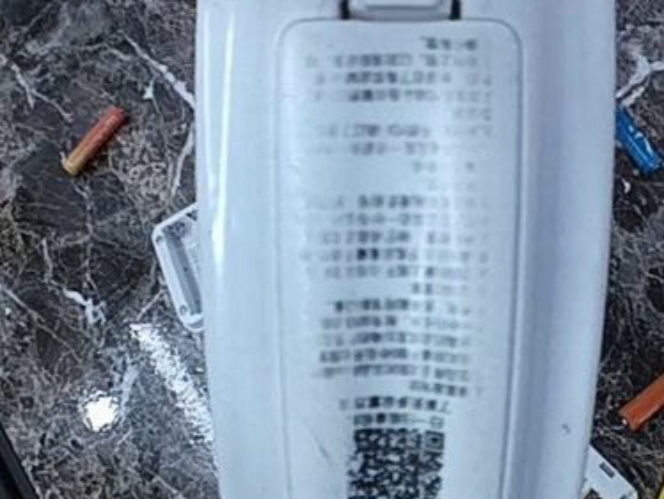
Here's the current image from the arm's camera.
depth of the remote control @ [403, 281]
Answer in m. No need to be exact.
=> Around 0.06 metres
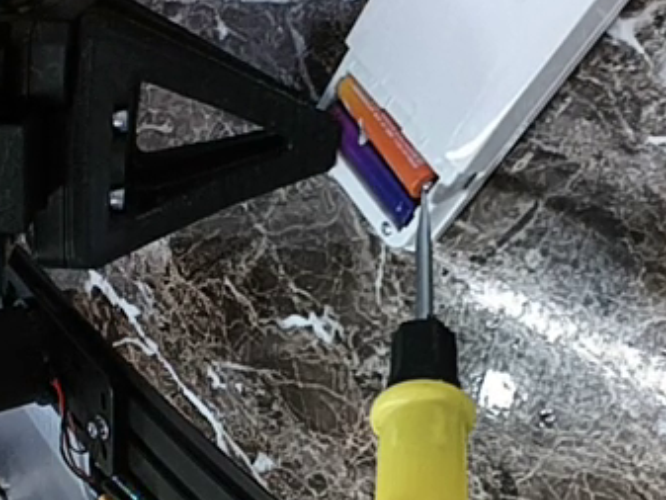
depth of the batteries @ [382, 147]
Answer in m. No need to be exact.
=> Around 0.18 metres
